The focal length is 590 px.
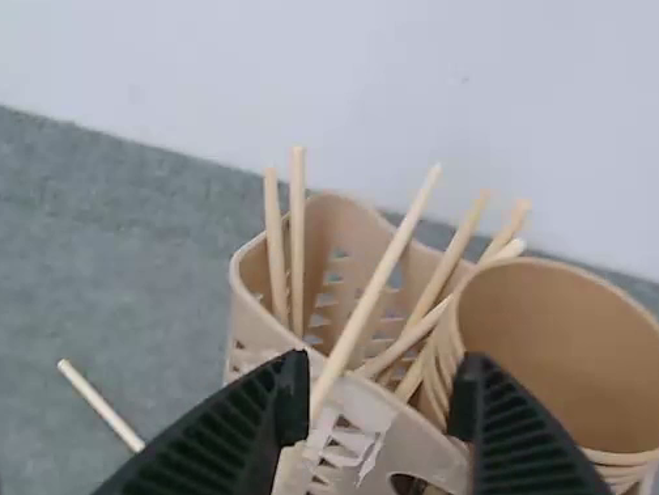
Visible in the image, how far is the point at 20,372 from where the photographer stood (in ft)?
1.084

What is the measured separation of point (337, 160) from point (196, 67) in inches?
5.12

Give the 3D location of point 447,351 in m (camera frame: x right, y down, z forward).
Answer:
(0.034, 0.030, 0.172)

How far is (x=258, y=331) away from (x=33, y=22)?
1.199 ft

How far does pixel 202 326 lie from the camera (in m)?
0.369

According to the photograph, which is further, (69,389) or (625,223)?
(625,223)

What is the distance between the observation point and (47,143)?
465 millimetres

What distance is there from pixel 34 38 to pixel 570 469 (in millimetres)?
492

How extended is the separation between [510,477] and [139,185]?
0.408 meters

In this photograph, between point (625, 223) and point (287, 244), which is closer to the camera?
point (287, 244)

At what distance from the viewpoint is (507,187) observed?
1.570 ft

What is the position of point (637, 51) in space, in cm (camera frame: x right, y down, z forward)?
(20.3, -12.9, 39.0)

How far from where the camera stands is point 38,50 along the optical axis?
466 mm

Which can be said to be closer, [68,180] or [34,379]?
[34,379]

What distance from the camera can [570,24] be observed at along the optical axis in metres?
0.385

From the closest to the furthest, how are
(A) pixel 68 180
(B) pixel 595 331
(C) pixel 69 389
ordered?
(B) pixel 595 331 → (C) pixel 69 389 → (A) pixel 68 180

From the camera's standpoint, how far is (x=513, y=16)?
1.272 feet

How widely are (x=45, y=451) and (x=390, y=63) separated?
1.060ft

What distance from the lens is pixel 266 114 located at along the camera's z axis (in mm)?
470

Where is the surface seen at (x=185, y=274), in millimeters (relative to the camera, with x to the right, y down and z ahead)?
(-96, 18, 398)

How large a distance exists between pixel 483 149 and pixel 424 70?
0.081 metres

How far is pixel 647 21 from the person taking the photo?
14.84 inches

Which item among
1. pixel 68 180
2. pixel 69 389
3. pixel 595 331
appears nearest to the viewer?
pixel 595 331
